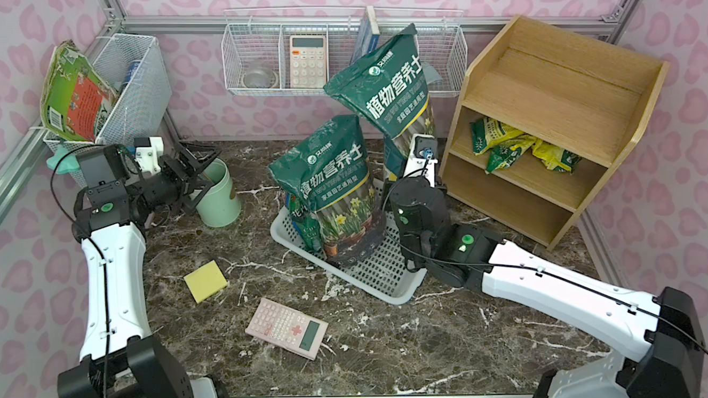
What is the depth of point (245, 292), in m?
0.921
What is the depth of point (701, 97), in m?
0.777
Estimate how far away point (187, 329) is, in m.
0.870
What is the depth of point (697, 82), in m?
0.789
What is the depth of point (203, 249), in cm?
99.5
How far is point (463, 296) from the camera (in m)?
0.907
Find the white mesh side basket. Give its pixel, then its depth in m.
(142, 76), 0.890 m
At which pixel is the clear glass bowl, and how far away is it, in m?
(253, 79), 0.984 m
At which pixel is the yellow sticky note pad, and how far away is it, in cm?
(203, 283), 93.6 cm
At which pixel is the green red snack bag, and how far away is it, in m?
(74, 100), 0.744 m
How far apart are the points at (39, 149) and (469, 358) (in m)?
0.901
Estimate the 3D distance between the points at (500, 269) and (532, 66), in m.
0.609
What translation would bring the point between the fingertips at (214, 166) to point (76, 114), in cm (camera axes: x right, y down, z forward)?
-25.5, -9.7, -1.6
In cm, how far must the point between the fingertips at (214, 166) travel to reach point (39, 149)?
28.8
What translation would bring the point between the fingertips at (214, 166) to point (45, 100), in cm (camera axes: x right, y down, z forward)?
-25.0, -11.0, -9.9
